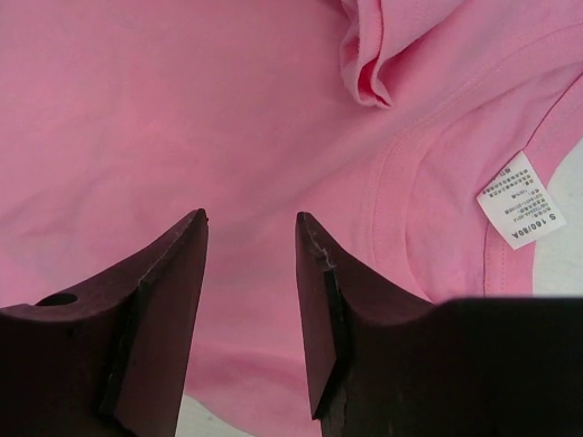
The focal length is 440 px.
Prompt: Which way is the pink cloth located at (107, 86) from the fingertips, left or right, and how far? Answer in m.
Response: 0.081 m to the left

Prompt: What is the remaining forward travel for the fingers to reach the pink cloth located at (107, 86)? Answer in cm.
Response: 10.3 cm

